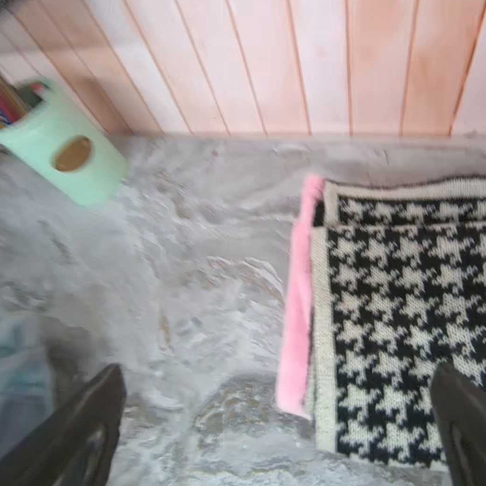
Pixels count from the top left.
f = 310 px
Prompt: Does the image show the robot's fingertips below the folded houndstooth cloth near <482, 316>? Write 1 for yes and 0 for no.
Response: 1.

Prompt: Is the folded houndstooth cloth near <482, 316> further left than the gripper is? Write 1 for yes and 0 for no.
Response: 0

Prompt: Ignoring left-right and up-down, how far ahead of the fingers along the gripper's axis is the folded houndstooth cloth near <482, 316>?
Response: Close to 10.9 cm.

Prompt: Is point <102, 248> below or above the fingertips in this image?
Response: Point <102, 248> appears above the fingertips in the image.

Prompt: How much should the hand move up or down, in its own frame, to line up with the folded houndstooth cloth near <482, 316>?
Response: It's 8.3 cm down in the gripper's frame.

